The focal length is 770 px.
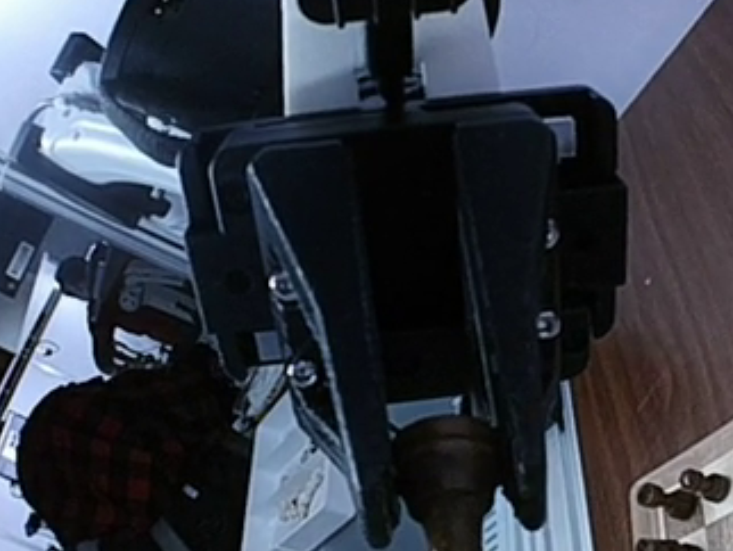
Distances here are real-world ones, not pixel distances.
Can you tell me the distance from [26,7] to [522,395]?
756mm

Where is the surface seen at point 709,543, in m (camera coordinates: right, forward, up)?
(0.173, 0.356, -0.141)

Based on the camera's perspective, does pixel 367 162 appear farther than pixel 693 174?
No

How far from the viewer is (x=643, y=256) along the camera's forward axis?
563 millimetres

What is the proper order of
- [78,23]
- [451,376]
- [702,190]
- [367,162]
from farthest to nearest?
1. [78,23]
2. [702,190]
3. [451,376]
4. [367,162]

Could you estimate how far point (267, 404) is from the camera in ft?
3.835

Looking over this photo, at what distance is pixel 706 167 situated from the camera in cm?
52.5

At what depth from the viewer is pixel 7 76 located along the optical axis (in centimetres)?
76.2

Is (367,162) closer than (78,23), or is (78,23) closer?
(367,162)

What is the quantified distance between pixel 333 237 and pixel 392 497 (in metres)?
0.048

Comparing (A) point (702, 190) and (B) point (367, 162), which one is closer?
(B) point (367, 162)

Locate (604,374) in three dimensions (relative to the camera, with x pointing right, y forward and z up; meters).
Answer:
(0.175, 0.552, -0.075)

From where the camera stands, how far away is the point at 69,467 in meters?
1.392

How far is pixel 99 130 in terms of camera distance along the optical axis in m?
0.405

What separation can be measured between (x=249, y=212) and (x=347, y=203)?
0.126 feet

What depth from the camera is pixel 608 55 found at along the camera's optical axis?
0.691m

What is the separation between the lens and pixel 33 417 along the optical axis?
1434mm

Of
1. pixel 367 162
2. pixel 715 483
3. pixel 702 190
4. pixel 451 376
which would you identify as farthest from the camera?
pixel 702 190

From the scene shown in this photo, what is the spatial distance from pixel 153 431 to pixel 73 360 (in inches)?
109.54

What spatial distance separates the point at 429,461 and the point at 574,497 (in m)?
0.455

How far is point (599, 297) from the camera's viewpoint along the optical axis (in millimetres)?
187

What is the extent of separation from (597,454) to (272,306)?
405 millimetres

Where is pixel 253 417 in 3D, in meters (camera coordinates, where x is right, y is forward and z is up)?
(-0.176, 1.188, -0.222)
